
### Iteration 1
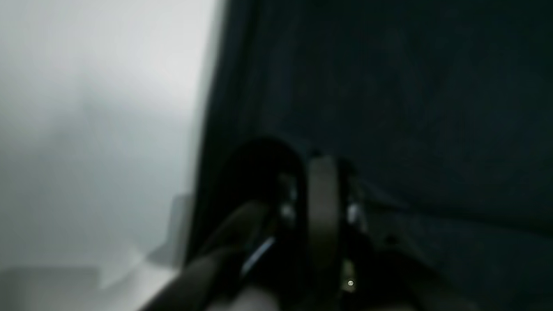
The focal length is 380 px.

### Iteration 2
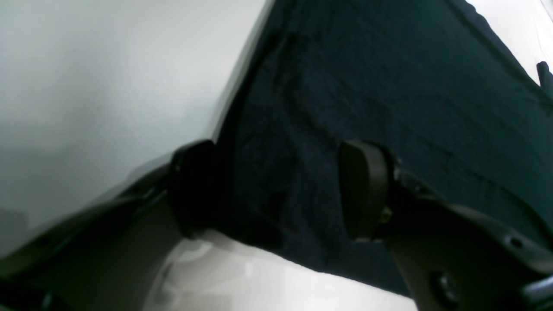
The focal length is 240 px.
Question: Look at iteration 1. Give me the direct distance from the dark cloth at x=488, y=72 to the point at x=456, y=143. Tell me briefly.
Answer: ~4.5cm

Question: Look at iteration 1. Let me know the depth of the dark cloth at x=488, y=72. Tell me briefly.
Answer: 19.8cm.

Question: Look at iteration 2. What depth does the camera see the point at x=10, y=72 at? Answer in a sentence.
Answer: I'd estimate 9.4cm.

